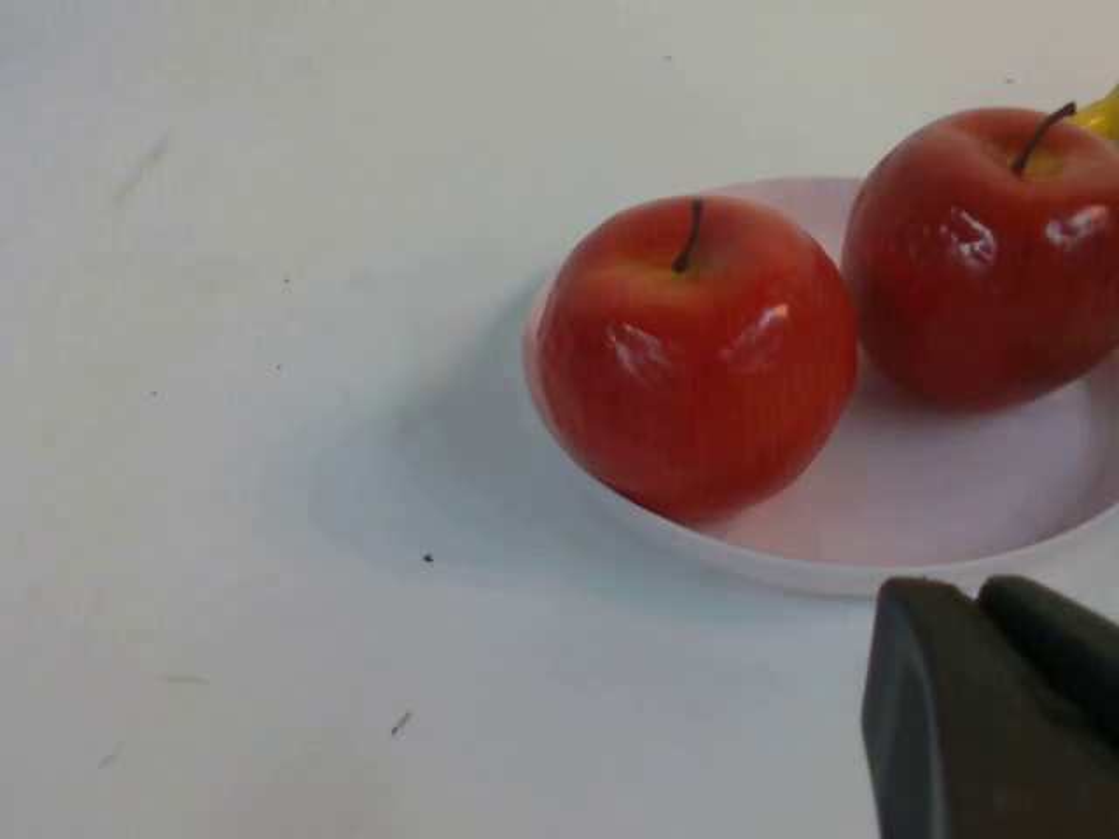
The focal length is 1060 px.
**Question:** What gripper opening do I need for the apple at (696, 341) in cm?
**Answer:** 7.8

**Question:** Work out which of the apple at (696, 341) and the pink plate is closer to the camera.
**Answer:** apple

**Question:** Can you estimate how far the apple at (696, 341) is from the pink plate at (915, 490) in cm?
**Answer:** 9.3

